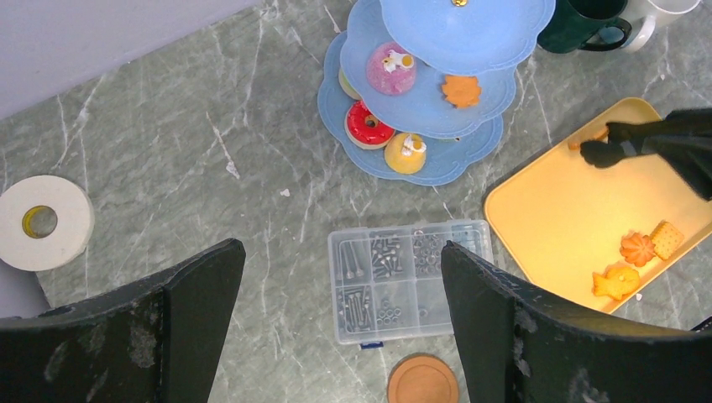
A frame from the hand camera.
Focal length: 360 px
width of the small orange treat near x=636, y=243 in scene: 4.3 centimetres
the dark-green mug depth from viewpoint: 46.2 centimetres
